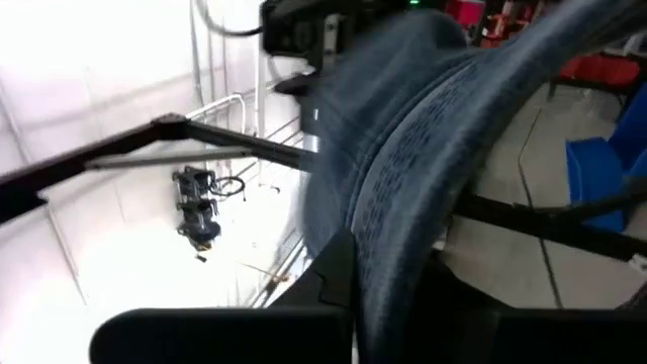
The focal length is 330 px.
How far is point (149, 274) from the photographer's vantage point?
259.4 cm

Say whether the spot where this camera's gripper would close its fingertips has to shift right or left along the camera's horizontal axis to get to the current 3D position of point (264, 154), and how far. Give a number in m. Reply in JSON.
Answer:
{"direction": "left", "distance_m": 0.140}

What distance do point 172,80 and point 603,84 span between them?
113.39 inches

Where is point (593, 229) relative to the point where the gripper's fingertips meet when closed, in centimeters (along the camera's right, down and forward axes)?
(44.3, 5.8, 43.7)

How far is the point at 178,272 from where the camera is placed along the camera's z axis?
2.900m

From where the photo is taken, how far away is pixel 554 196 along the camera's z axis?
3035mm

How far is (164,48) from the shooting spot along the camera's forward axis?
2225 millimetres

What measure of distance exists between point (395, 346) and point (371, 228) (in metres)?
0.029

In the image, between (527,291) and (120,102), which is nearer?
(120,102)

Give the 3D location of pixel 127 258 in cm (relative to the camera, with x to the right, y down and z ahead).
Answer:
(-144.7, 54.6, 238.0)

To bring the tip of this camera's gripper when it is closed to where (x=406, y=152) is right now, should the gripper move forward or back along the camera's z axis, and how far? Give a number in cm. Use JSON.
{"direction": "back", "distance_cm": 2.5}

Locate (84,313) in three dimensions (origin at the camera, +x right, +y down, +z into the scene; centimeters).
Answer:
(-161.2, 87.1, 216.6)

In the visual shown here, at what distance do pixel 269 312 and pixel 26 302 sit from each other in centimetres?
254.0

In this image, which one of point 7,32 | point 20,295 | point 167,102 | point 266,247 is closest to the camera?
point 7,32

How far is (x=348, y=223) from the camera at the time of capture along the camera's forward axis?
10.7 centimetres

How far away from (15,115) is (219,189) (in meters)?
1.444

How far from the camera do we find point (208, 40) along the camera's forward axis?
258.8 centimetres

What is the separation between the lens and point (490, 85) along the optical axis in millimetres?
67

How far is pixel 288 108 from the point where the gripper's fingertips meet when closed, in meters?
4.006

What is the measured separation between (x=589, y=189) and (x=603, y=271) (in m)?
0.672

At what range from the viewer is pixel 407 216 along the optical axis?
2.68 inches

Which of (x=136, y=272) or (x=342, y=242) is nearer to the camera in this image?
(x=342, y=242)

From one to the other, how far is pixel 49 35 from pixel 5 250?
1107 mm

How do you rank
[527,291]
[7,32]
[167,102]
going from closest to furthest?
[7,32], [167,102], [527,291]

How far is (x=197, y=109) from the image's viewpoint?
266.7 cm

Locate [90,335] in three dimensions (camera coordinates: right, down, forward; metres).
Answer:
(-1.633, 1.053, 2.251)
